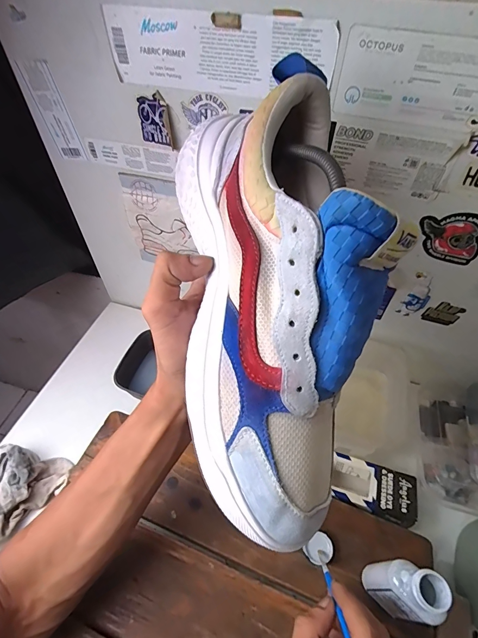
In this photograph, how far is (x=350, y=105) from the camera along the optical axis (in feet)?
0.953

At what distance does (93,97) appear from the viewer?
0.400 metres

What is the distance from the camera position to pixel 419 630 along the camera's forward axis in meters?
0.324

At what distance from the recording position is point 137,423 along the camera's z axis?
264mm

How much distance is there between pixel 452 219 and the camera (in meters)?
0.334

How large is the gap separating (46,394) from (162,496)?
0.268 meters

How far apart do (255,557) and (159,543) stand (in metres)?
0.104

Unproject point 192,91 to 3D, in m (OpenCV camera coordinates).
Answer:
(-0.044, -0.217, 0.322)

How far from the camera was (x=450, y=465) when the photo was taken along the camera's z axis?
0.441m

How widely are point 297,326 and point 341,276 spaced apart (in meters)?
0.034

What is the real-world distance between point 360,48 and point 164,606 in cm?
52.6

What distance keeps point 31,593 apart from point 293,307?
12.46 inches

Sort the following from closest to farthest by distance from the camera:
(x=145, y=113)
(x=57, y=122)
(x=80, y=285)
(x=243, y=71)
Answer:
1. (x=243, y=71)
2. (x=145, y=113)
3. (x=57, y=122)
4. (x=80, y=285)

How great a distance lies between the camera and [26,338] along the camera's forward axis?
3.486 feet

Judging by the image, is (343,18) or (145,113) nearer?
(343,18)

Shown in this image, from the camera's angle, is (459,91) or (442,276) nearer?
(459,91)

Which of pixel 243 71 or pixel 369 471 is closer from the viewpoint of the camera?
pixel 243 71

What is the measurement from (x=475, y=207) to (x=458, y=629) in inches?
15.81

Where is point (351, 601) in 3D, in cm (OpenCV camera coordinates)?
(8.7, 21.9, 26.2)

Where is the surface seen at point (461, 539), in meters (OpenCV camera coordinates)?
(0.253, 0.250, 0.383)

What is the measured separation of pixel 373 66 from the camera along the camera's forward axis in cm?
26.6

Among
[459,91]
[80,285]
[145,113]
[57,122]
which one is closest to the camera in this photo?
[459,91]

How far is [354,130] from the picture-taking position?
303 millimetres
